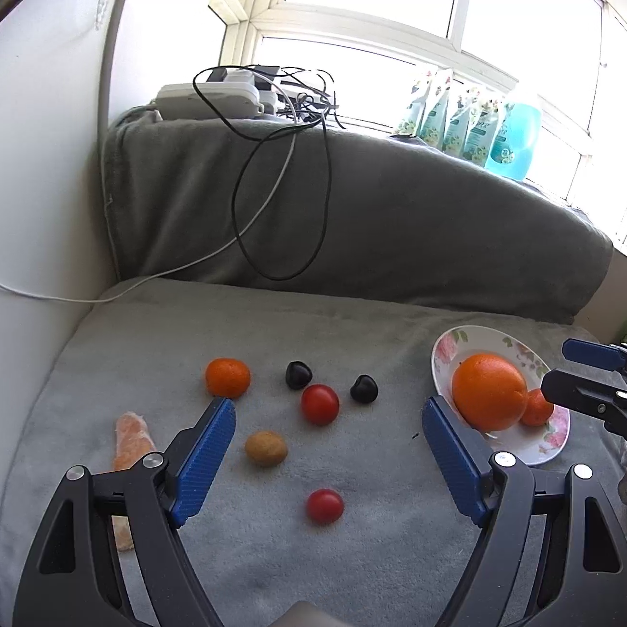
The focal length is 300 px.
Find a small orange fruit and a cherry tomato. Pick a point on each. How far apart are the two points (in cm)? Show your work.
Small orange fruit: pixel (228, 377), depth ≈ 21.6 cm
Cherry tomato: pixel (320, 403), depth ≈ 22.0 cm
Gap in the image plane ≈ 7.3 cm
Depth gap = 22.0 − 21.6 = 0.4 cm
Straight-line distance = √(gap in the image plane² + depth gap²) = √(7.3² + 0.4²) = 7.3 cm
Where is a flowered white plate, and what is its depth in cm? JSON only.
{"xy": [537, 445], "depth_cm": 21.0}
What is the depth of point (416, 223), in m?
0.329
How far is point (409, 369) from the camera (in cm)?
28.7
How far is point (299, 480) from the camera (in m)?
0.187
